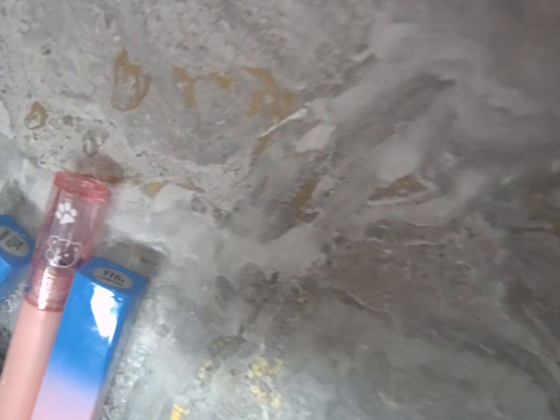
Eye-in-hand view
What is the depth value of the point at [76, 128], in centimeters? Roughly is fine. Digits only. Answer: 12
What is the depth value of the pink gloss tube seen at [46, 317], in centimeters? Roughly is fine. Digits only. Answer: 10
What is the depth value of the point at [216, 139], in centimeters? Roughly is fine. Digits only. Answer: 12
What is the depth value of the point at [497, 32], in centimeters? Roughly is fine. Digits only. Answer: 12
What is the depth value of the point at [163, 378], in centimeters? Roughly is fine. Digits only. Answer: 13
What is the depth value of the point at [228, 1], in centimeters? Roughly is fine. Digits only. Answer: 12
